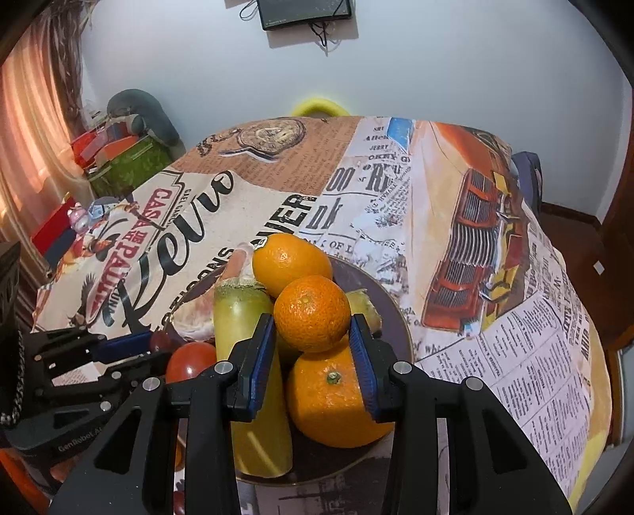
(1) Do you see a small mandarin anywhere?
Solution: yes
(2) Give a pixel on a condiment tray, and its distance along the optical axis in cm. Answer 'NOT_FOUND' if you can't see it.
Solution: NOT_FOUND
